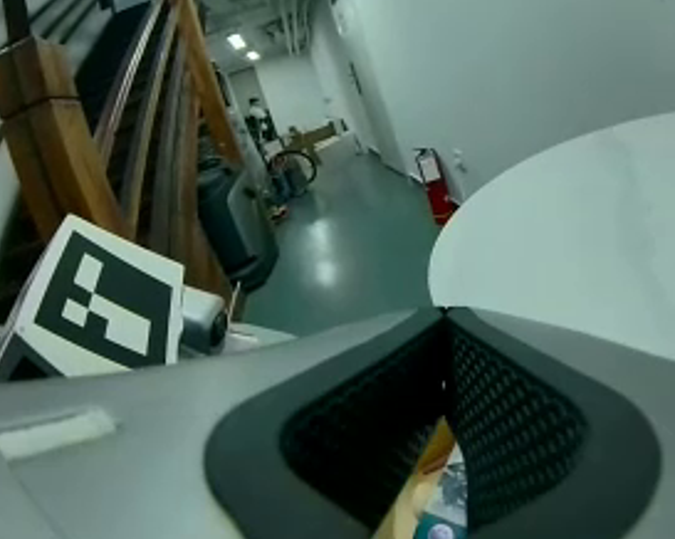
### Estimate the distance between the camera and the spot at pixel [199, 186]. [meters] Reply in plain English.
Along the camera's viewing axis, the spot at pixel [199, 186] is 2.16 metres out.

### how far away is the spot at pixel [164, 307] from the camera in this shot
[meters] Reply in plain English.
Along the camera's viewing axis, the spot at pixel [164, 307] is 0.17 metres out.

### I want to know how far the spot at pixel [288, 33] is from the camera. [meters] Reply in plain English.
The image puts the spot at pixel [288, 33] at a depth of 3.65 metres.

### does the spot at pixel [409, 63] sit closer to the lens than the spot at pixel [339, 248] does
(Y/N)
Y.

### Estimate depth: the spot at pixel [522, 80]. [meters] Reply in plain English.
The camera is separated from the spot at pixel [522, 80] by 0.88 metres.

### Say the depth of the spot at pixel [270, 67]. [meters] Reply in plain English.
Seen from the camera, the spot at pixel [270, 67] lies at a depth of 4.05 metres.

